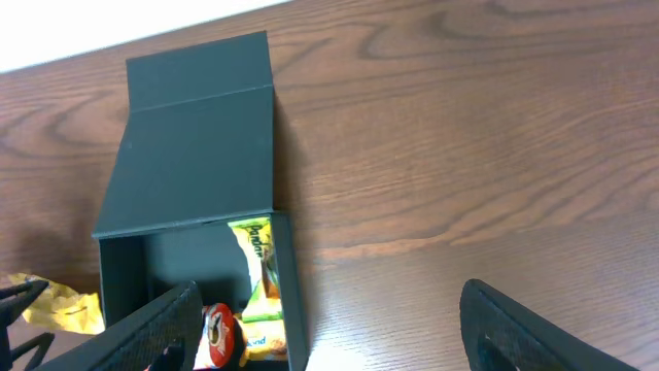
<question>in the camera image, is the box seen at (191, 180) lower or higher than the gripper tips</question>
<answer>Higher.</answer>
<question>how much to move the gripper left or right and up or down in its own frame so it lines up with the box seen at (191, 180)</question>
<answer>0.154 m left and 0.081 m down.</answer>
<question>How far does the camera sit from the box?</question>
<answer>About 0.373 m.</answer>
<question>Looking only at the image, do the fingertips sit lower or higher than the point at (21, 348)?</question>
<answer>Higher.</answer>
